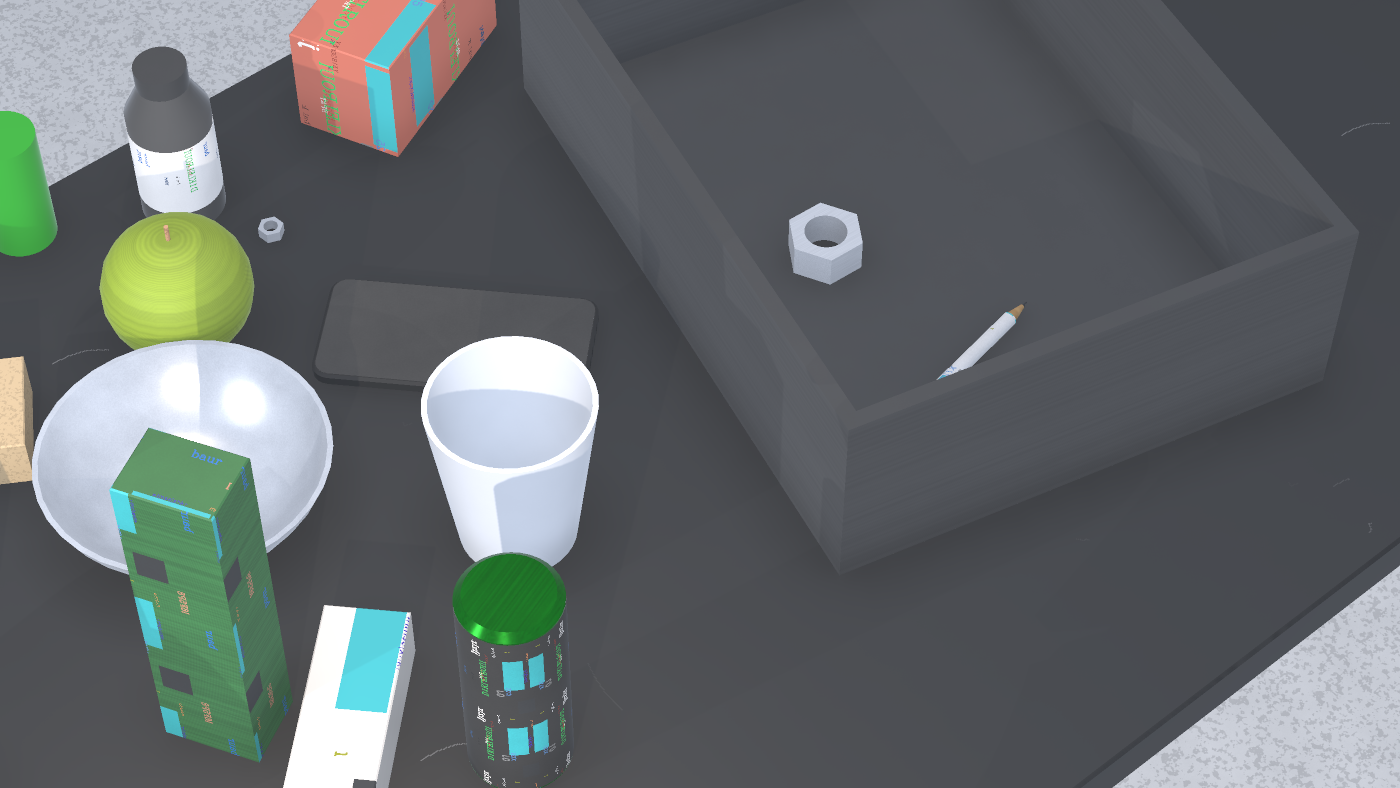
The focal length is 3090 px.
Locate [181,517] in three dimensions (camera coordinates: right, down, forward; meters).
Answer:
(-0.233, 0.055, 1.386)

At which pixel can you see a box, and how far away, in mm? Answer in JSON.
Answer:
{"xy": [203, 592], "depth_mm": 1428}

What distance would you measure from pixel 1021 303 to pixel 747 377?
0.184 metres

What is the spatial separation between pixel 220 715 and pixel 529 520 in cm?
18.2

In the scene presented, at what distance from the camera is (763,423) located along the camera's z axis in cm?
163.5

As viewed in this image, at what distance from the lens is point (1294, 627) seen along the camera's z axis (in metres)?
1.594

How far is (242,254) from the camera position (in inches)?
65.97

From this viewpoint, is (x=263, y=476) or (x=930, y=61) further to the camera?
(x=930, y=61)

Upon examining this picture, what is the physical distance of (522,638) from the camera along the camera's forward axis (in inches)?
55.93

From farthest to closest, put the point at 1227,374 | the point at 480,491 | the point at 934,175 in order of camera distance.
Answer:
the point at 934,175 > the point at 1227,374 > the point at 480,491

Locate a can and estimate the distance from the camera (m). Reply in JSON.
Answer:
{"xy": [514, 670], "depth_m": 1.437}

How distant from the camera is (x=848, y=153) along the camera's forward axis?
1797 millimetres

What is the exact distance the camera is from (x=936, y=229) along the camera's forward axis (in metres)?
1.759

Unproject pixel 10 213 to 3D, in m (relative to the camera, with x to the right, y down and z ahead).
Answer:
(-0.384, -0.101, 1.721)

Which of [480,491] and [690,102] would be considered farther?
[690,102]

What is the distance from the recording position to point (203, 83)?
3.067 m

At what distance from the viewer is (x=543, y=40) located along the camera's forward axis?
5.786ft

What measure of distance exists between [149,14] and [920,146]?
1515 millimetres

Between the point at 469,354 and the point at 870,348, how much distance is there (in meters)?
0.249
